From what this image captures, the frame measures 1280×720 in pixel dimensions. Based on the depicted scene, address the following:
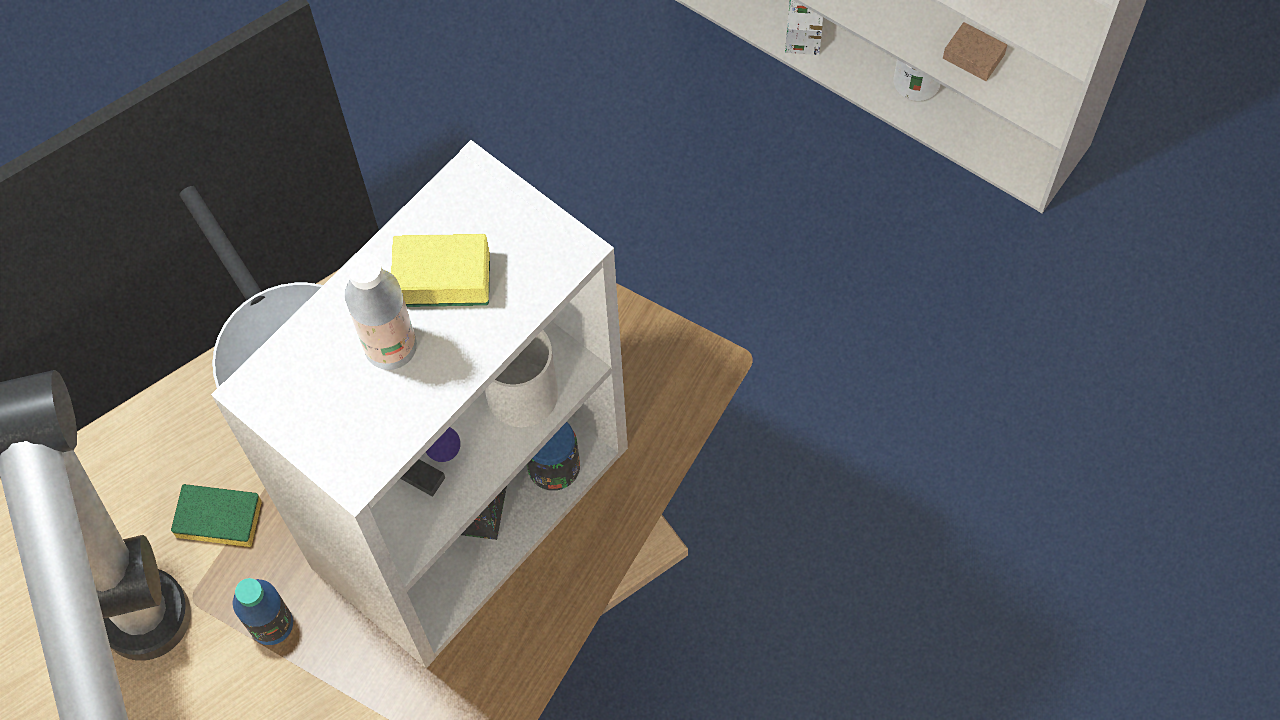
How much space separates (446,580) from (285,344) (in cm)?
53.8

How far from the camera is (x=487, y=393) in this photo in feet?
6.672

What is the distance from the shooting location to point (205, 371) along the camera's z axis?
2416 millimetres

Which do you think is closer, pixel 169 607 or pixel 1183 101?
pixel 169 607

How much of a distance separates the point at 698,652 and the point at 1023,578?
0.543m

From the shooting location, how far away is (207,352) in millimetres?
2427

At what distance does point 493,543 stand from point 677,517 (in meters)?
0.865

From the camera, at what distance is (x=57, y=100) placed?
348.2 cm

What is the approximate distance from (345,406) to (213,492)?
1.910 ft

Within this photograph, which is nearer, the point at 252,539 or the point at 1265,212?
the point at 252,539

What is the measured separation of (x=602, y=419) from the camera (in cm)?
227.8

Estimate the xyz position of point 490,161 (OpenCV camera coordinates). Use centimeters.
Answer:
(-15.1, -20.1, 191.1)

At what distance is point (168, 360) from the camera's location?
295.6cm

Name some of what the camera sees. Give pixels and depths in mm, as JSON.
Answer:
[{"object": "sponge", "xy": [442, 269], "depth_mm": 1817}, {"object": "bottle", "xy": [262, 611], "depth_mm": 2174}]

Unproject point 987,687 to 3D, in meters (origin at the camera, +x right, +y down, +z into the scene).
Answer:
(0.552, 0.520, 2.997)

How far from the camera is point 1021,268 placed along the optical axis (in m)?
3.301

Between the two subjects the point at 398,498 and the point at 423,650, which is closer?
the point at 398,498

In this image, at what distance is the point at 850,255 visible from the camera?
3.318 m
